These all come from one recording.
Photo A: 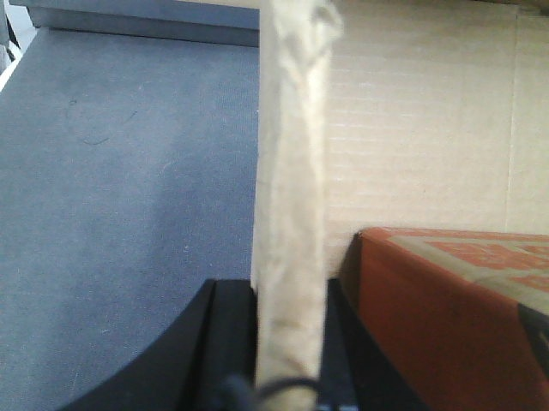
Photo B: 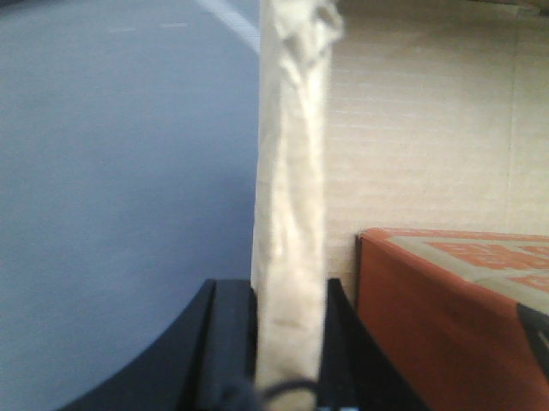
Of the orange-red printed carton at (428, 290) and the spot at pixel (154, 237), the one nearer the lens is the orange-red printed carton at (428, 290).
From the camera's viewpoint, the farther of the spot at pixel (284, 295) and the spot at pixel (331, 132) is the spot at pixel (331, 132).
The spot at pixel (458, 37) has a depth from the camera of 26.7 centimeters.
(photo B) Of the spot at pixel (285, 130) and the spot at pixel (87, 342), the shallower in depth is the spot at pixel (285, 130).
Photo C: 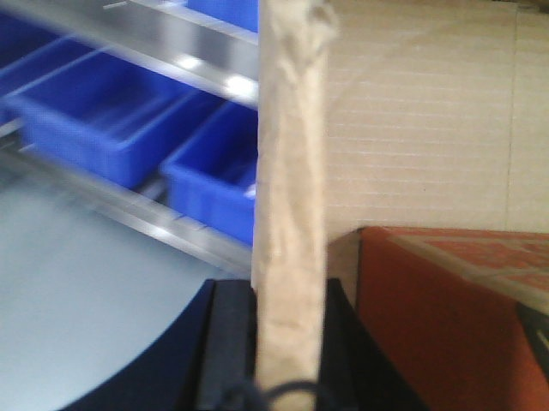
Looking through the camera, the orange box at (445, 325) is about 16.0 centimeters away.
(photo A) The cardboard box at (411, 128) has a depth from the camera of 25.5 centimeters.
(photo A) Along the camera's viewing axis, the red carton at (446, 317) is 14.0 centimeters out.
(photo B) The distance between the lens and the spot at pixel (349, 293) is 25.1 centimeters.
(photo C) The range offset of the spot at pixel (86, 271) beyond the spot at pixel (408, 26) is 75.9 centimeters.
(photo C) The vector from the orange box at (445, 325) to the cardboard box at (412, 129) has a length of 13.5 centimeters.
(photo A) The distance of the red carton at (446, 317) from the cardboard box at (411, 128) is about 14.2 centimeters.
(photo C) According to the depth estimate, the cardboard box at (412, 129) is 26.0 centimeters from the camera.
